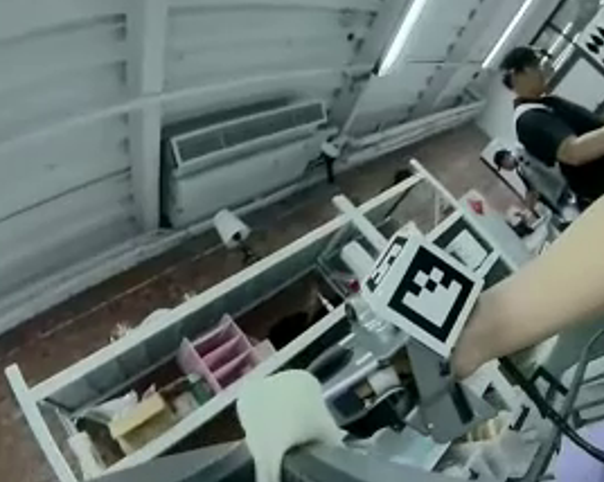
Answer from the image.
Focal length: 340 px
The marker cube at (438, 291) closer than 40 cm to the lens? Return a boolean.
True

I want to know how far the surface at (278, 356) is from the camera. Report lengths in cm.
Maybe 141 cm.

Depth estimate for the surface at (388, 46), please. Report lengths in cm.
It's about 216 cm away.

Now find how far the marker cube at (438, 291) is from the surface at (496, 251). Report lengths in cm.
266 cm

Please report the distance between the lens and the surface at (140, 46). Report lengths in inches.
Roughly 49 in.

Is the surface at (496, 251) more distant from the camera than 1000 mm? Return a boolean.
True

